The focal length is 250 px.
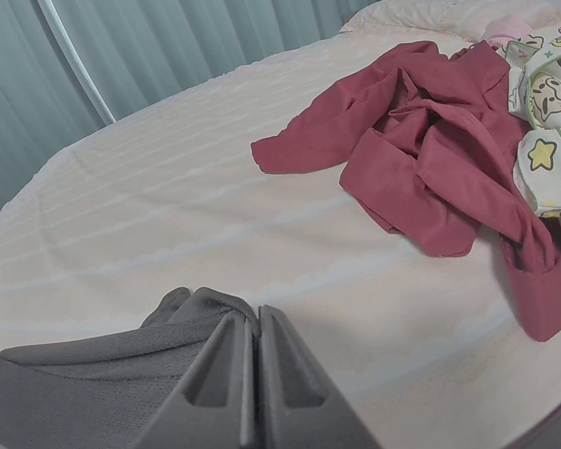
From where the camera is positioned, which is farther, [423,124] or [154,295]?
[154,295]

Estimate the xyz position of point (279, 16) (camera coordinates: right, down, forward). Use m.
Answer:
(0.023, -1.032, 0.991)

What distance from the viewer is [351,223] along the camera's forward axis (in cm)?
22.1

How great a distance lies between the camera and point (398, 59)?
239 millimetres

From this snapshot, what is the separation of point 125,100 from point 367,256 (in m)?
1.465

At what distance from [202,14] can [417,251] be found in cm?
133.5

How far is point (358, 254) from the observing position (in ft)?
0.653

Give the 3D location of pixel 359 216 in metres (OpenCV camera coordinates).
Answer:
(0.072, -0.006, 0.224)

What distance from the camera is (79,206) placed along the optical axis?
40.4 centimetres

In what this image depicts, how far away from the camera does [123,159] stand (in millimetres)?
510

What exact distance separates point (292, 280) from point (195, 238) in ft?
0.400

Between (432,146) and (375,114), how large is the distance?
0.090 metres

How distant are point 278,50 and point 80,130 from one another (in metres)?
1.278

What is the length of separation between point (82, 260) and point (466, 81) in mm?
509

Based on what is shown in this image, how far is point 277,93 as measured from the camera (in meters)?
0.508

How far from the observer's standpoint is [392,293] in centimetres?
17.1

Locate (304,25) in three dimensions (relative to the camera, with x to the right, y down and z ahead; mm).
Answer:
(154, -1017, 1046)

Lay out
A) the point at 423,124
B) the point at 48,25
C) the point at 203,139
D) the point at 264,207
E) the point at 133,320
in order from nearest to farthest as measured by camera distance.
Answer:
the point at 423,124 < the point at 133,320 < the point at 264,207 < the point at 203,139 < the point at 48,25

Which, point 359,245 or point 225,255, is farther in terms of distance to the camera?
point 225,255

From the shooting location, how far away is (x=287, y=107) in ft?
1.419

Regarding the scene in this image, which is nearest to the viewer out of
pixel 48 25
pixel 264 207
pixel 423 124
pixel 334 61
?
pixel 423 124

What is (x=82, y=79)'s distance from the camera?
0.945 meters

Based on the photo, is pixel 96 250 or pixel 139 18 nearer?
pixel 96 250
